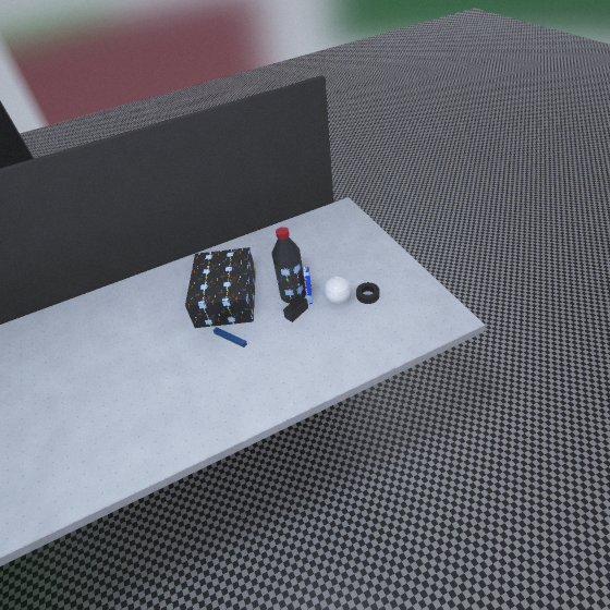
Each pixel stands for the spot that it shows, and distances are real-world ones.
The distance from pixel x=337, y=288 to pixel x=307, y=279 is 7.4 cm.
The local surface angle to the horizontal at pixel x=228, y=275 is 0°.
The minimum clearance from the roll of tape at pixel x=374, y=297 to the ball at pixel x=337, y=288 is 1.6 cm.
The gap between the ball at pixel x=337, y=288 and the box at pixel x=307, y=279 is 3.1 cm.
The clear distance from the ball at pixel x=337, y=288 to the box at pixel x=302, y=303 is 4.4 cm.
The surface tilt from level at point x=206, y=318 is 90°.
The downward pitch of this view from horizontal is 46°.
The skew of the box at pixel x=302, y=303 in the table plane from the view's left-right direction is 49°.
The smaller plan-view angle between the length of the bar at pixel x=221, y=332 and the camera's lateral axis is 32°.
